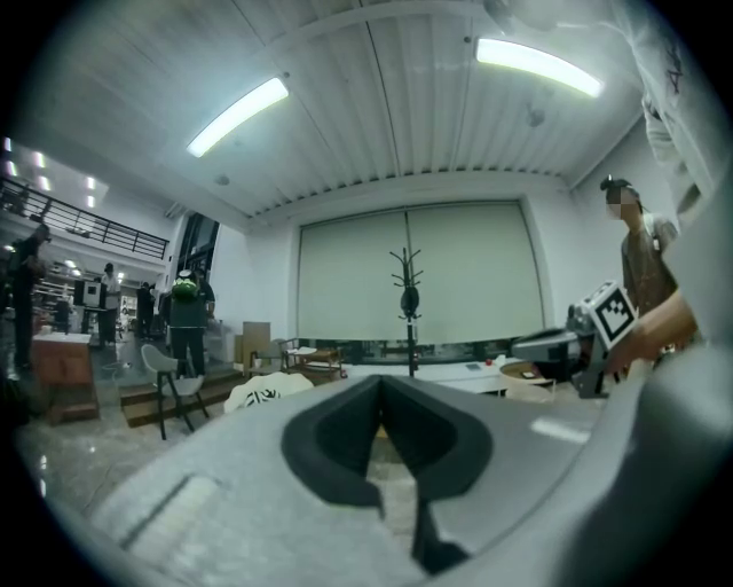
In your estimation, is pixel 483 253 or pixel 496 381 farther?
pixel 483 253

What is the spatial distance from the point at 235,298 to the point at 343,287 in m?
2.045

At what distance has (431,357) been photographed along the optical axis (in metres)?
2.117

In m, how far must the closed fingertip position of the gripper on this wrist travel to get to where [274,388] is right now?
1.910

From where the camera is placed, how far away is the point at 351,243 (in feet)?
7.912

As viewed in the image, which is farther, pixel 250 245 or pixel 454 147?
pixel 250 245

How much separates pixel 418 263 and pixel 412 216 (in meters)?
0.686

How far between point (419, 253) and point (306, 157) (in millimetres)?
1824

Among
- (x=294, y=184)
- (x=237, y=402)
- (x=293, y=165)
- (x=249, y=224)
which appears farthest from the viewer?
(x=249, y=224)

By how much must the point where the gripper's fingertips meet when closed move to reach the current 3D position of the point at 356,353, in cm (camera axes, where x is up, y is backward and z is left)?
(-84.0, -211.3, 24.2)

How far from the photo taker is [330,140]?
4.842 feet

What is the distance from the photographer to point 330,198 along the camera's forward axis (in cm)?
225.9

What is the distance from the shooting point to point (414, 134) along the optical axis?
1422 mm

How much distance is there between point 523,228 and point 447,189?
121.7 centimetres

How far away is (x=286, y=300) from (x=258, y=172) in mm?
1773

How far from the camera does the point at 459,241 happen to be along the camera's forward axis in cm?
206.8

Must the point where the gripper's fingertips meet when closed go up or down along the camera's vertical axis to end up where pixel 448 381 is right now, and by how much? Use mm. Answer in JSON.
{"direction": "down", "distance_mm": 971}

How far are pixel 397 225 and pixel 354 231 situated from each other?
0.630 m

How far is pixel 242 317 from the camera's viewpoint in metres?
2.474

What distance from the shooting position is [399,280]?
7.147ft

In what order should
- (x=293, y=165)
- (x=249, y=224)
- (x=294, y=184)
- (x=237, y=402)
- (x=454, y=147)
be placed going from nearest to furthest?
(x=237, y=402) → (x=454, y=147) → (x=293, y=165) → (x=294, y=184) → (x=249, y=224)

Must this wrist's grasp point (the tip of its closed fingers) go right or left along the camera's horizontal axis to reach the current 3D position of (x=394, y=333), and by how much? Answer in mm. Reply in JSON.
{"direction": "right", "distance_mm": 246}

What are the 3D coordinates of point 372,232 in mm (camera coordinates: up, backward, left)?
(777, -2360, 20)

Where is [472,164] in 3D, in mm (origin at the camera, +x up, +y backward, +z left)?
(1573, -1755, -1255)

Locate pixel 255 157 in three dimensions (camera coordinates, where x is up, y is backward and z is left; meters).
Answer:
(1.497, -1.475, 1.364)

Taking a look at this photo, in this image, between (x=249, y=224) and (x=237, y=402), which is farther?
(x=249, y=224)

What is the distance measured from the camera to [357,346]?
2.248 meters
